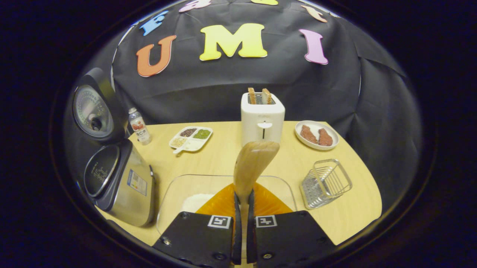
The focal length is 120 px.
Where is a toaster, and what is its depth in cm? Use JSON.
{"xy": [262, 115], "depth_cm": 30.4}
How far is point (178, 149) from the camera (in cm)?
39.6
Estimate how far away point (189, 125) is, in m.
0.572
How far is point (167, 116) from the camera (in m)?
0.647
